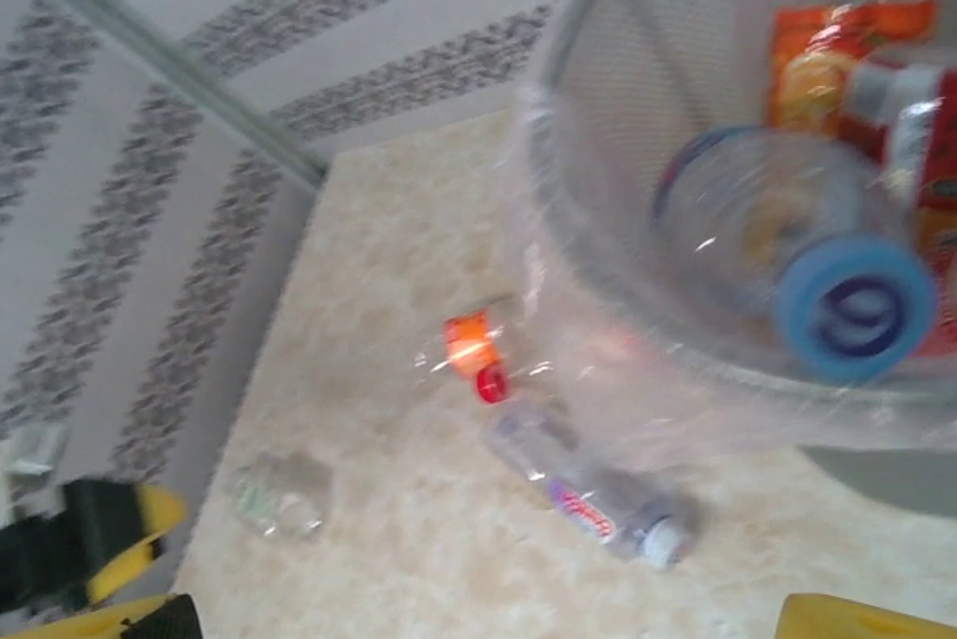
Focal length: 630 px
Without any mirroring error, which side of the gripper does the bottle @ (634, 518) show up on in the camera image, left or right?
Right.
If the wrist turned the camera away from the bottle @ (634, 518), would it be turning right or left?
Left.
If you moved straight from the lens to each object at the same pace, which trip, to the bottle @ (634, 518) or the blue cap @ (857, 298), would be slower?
The bottle.
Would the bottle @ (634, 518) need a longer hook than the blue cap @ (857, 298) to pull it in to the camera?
Yes.
